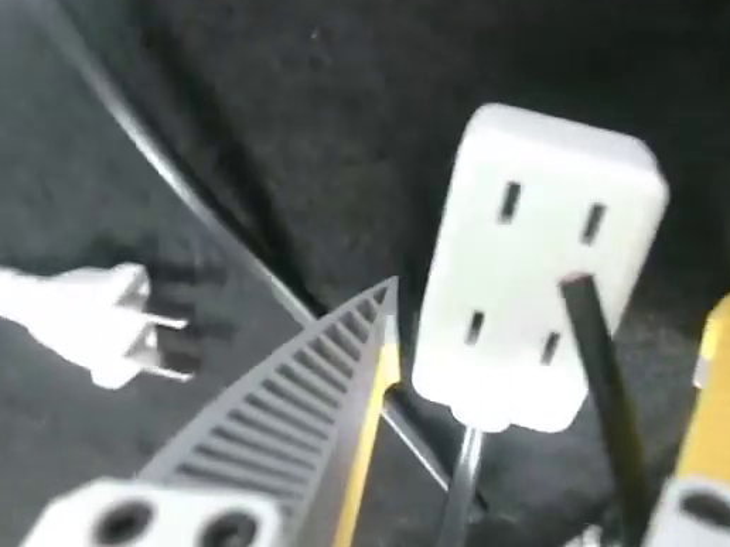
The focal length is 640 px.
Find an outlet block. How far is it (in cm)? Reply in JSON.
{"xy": [545, 252], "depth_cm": 9.2}
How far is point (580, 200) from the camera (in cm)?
8.8
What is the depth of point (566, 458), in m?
0.130
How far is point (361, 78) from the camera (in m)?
0.110
